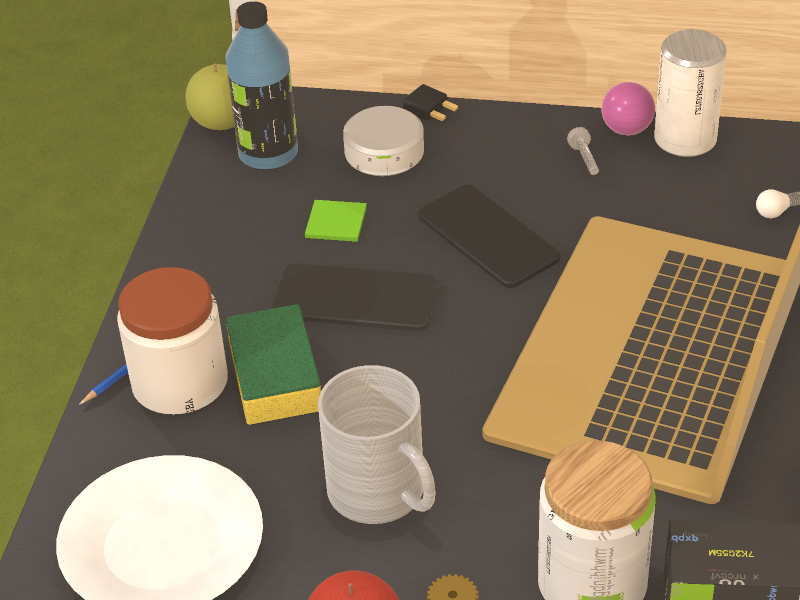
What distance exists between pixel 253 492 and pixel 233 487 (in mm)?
23

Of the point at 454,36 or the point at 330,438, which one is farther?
the point at 454,36

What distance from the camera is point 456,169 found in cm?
180.9

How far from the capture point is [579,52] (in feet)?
7.025

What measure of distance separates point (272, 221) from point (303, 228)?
0.114 ft

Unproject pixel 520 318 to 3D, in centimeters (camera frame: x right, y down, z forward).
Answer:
(11.5, 1.8, 164.0)

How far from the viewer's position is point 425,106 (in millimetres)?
1863

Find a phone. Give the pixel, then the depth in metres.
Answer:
(489, 236), 1.716 metres

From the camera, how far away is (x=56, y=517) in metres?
1.481

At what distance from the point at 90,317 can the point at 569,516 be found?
1.857 metres

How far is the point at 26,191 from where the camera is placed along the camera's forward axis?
10.789 feet

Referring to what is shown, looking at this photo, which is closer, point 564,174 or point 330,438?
point 330,438

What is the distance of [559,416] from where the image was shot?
152.8 cm

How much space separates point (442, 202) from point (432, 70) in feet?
1.581

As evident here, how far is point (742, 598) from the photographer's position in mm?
1321

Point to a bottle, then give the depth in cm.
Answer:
(261, 91), 175.3 cm

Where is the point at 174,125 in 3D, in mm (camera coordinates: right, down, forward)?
(-451, -349, 3423)

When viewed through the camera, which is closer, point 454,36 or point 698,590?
point 698,590

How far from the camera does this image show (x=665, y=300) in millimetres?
1632
